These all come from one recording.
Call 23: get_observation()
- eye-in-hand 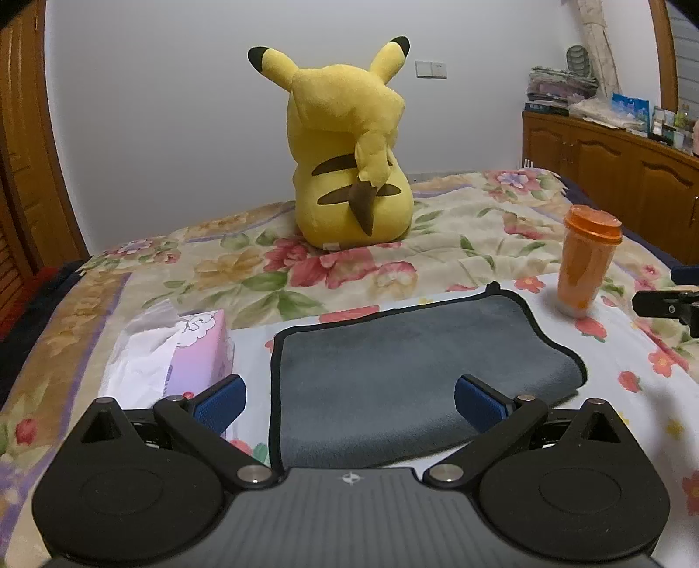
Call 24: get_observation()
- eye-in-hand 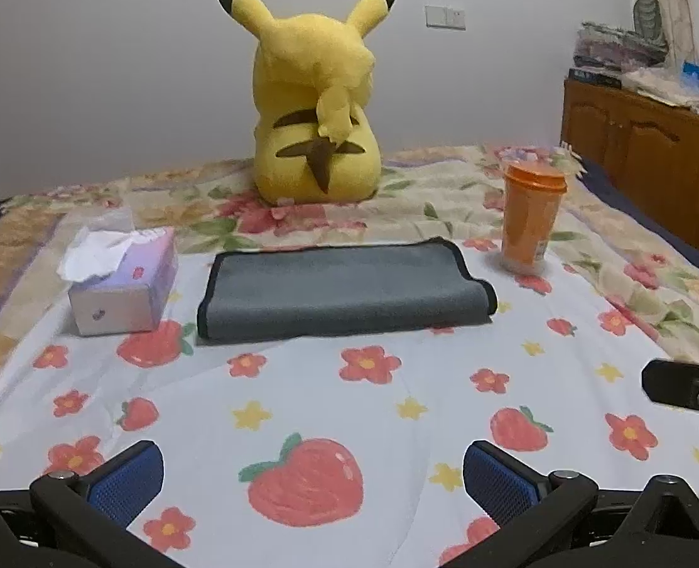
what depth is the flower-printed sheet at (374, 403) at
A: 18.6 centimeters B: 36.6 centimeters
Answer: B: 36.6 centimeters
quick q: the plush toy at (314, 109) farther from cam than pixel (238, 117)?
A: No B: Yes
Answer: A: No
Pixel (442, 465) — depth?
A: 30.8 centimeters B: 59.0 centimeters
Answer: A: 30.8 centimeters
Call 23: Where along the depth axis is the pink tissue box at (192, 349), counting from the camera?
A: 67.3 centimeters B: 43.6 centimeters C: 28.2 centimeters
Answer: C: 28.2 centimeters
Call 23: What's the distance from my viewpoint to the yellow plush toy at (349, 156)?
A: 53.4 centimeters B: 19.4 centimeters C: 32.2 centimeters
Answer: A: 53.4 centimeters
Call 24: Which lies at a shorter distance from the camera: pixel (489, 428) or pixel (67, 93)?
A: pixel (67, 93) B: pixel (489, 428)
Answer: B: pixel (489, 428)
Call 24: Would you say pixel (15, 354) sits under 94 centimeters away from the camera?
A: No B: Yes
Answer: B: Yes
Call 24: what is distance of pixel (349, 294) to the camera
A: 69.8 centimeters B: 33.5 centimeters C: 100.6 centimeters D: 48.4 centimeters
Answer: D: 48.4 centimeters
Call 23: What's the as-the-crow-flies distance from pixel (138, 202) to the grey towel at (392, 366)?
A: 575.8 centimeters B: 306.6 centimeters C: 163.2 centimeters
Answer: C: 163.2 centimeters
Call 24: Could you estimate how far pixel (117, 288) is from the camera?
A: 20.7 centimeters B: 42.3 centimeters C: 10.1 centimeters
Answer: B: 42.3 centimeters
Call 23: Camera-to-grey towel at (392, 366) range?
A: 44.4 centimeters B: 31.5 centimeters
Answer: B: 31.5 centimeters
